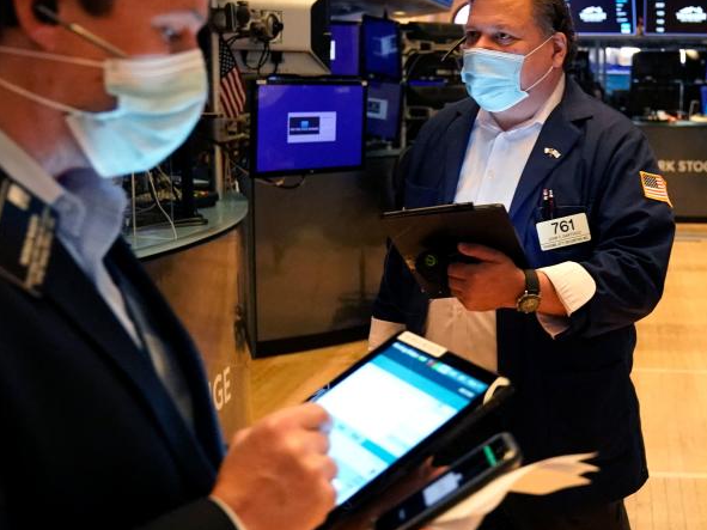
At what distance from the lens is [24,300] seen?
830 millimetres

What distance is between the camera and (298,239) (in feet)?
19.7

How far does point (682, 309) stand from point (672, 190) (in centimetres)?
391

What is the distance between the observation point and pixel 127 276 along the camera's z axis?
3.60ft

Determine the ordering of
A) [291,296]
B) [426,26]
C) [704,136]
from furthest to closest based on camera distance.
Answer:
[704,136]
[426,26]
[291,296]

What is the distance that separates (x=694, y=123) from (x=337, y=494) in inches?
402

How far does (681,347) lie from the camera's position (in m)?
6.03

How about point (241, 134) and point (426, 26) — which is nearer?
point (241, 134)

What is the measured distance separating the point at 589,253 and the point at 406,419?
107 cm

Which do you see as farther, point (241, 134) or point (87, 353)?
point (241, 134)

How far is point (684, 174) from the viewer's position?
1058 cm

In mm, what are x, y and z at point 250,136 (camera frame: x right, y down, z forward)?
(-506, -632, 4995)

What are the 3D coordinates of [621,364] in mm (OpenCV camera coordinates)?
(583, 216, 2181)

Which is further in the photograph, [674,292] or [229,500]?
[674,292]

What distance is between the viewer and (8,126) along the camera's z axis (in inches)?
35.6

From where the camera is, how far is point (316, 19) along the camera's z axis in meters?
4.90

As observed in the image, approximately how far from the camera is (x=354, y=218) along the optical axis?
627 cm

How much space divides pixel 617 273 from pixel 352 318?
4.34 m

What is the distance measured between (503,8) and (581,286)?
2.33ft

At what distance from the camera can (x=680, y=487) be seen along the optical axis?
160 inches

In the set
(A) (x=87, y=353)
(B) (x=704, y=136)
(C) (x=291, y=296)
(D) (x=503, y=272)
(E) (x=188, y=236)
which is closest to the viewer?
(A) (x=87, y=353)

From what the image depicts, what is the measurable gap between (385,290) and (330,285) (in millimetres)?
3839

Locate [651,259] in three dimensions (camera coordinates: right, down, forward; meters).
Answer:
(0.62, -0.01, 2.08)
